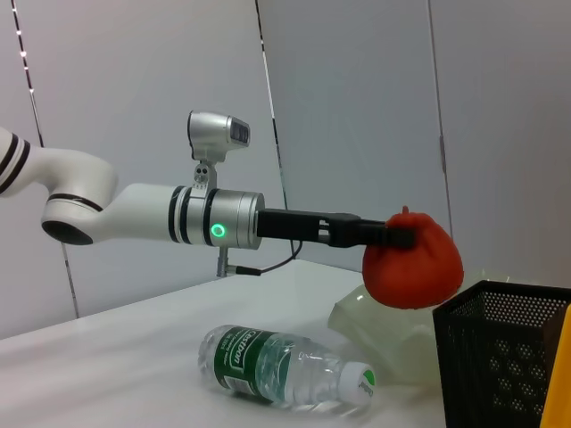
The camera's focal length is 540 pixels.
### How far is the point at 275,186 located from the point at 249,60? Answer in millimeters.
240 mm

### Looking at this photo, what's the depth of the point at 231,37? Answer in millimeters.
981 mm

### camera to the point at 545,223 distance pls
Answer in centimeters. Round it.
60 cm

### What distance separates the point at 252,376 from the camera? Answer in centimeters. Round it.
48 cm

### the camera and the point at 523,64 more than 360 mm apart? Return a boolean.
true

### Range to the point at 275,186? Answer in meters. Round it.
1.05 m

